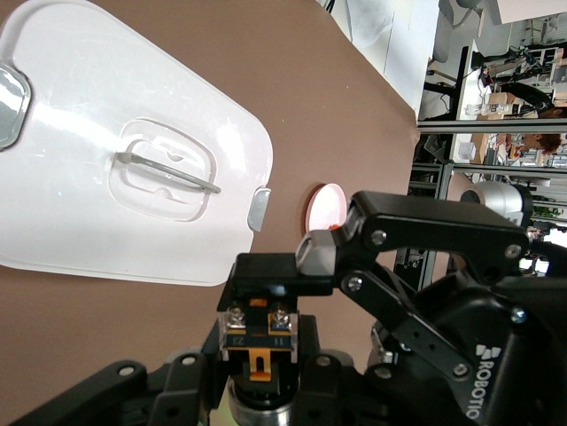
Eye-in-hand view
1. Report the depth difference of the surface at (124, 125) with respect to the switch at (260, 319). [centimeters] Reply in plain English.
Roughly 20.5 centimeters farther from the camera.
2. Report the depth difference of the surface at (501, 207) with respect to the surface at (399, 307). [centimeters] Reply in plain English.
Roughly 7.1 centimeters farther from the camera.
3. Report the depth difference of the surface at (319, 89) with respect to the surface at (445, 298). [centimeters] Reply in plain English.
Roughly 67.4 centimeters farther from the camera.
